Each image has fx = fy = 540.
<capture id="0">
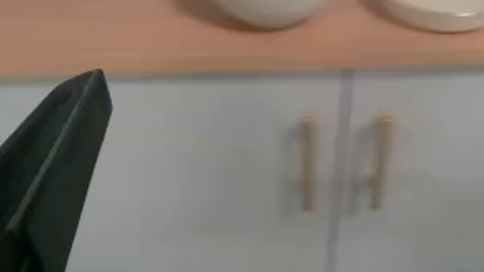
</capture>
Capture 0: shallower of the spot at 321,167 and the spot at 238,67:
spot at 238,67
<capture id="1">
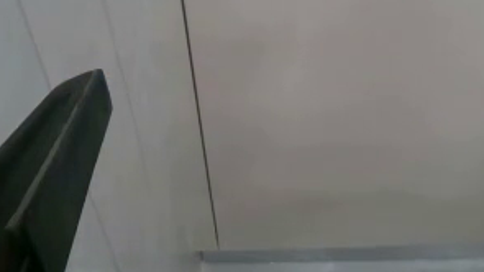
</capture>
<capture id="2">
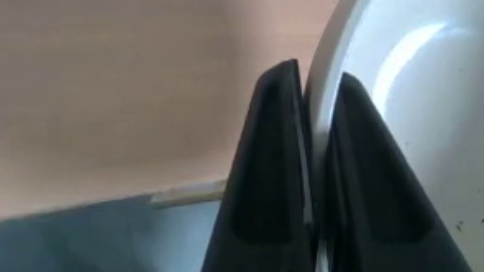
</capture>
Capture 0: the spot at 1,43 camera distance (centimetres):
50.6
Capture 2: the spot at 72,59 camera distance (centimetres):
18.8
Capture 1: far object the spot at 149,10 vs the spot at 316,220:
spot at 316,220
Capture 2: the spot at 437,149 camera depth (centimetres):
15.7
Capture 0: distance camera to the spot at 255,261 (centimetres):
75.0
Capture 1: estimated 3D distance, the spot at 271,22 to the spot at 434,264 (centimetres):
51.4
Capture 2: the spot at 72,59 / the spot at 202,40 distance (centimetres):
5.3
